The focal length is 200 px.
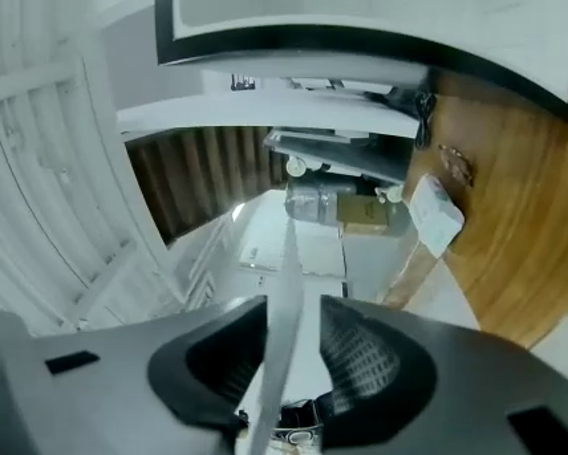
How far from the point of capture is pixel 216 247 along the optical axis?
11.685 ft

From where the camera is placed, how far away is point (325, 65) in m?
0.18

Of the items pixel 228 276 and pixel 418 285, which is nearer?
pixel 418 285

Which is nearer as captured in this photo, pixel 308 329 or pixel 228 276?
pixel 308 329

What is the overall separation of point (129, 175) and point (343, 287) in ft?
10.99

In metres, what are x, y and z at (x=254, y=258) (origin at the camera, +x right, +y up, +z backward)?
(-0.578, -0.597, -3.893)

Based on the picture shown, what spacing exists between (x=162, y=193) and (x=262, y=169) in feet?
5.01

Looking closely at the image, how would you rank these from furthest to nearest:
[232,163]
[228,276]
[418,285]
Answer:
[228,276] → [232,163] → [418,285]

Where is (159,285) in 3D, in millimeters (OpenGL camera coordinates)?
(-1608, -790, -2387)

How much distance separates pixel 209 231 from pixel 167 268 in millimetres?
1148

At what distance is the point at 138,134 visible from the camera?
1593 mm

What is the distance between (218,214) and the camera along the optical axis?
2824 mm

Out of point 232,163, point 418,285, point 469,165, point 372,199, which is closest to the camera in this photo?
point 469,165

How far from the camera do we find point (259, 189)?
323.7 centimetres

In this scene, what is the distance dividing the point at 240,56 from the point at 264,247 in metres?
3.99

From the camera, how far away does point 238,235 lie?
14.295ft

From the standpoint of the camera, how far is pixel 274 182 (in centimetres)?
334.7

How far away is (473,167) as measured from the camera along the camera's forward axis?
0.31m

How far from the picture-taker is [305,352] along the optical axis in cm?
258.6

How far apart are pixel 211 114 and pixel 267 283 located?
2882 millimetres

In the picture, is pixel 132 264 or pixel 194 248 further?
pixel 194 248

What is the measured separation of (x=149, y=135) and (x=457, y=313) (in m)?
2.97

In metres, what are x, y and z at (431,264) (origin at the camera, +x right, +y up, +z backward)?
(1.179, -0.327, -1.394)
